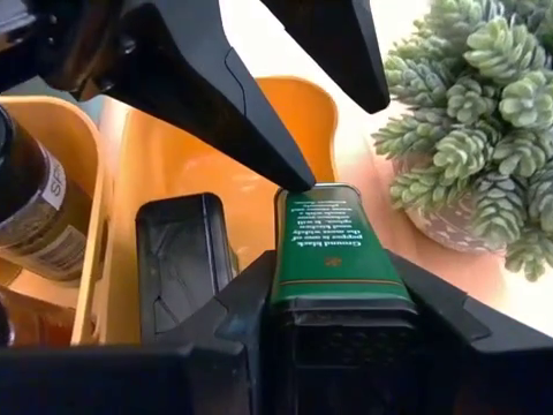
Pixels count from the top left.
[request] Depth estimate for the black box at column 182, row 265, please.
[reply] 5.1 in.
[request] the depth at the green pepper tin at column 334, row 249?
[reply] 3.6 in.
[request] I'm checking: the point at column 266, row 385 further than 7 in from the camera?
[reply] Nope.
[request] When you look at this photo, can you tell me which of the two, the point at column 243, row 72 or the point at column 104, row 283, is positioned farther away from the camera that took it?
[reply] The point at column 104, row 283.
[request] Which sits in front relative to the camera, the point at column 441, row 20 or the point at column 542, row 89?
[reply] The point at column 542, row 89.
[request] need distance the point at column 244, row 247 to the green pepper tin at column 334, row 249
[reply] 5.2 in.
